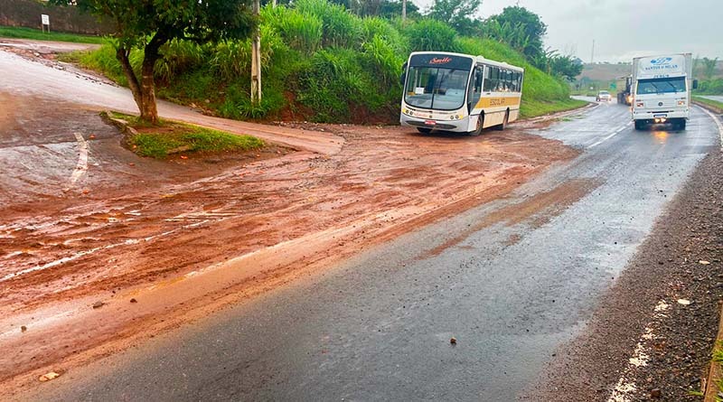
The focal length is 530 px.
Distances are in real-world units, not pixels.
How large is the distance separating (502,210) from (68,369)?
6815 millimetres

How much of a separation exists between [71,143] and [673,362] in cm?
1187

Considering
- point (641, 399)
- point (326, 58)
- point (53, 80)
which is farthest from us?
point (326, 58)

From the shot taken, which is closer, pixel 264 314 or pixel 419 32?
pixel 264 314

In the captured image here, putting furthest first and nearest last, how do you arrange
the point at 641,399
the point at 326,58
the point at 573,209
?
1. the point at 326,58
2. the point at 573,209
3. the point at 641,399

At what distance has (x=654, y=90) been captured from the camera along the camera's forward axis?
79.9 ft

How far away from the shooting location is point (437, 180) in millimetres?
11367

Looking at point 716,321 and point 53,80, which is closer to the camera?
point 716,321

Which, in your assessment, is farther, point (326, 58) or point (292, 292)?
point (326, 58)

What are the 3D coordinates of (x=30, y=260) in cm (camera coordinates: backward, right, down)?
(-597, -372, 67)

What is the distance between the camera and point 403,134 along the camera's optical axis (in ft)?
67.5

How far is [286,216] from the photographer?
26.9 ft

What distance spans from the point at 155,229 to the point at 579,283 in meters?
5.44

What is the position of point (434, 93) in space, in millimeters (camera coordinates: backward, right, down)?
(-19531, 2675, -3954)

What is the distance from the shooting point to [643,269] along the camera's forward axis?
6.14 meters

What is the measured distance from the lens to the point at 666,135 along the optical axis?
2175cm

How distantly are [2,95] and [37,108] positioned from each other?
6.62ft

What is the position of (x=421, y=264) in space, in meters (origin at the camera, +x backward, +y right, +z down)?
(-6.22, 0.70, 0.74)

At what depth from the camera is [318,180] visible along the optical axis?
36.3ft

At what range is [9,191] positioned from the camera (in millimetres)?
8523

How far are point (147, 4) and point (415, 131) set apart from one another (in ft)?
41.2

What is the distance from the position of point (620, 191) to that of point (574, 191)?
974 mm

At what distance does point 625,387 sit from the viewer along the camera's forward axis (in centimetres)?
376
